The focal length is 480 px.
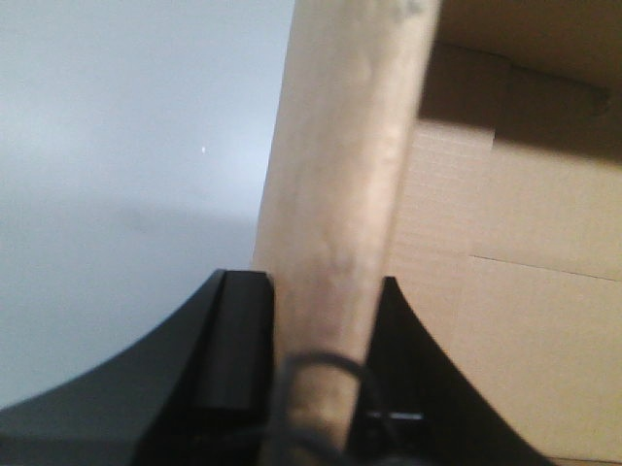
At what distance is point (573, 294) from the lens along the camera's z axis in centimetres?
34.0

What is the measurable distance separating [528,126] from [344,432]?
32.0 centimetres

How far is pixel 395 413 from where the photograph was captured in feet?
0.234

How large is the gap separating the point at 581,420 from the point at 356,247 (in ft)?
1.154

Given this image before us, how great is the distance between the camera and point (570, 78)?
34.7 cm

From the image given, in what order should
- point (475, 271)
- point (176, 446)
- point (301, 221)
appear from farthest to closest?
point (475, 271) > point (301, 221) > point (176, 446)

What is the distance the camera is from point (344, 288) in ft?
0.237

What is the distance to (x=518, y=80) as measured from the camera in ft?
1.115

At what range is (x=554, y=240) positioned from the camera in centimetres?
33.7

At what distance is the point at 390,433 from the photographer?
0.229 ft

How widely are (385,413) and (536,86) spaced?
33.5cm

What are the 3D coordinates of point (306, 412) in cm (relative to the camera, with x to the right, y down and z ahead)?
(0.1, 3.0, 7.2)

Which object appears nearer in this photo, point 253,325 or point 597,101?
point 253,325

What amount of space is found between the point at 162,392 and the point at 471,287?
29.5 cm

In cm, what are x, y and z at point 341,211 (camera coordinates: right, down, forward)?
(0.6, 0.0, 7.4)

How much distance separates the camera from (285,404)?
0.242ft

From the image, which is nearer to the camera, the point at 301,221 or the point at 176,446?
the point at 176,446

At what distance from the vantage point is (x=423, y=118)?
0.322m

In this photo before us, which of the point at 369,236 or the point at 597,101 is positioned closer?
the point at 369,236

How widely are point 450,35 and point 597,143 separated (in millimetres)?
139

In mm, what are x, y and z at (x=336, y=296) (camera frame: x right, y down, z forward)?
(6, 13, 73)

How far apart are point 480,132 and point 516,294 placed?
0.374ft

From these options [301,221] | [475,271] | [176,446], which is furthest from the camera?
[475,271]
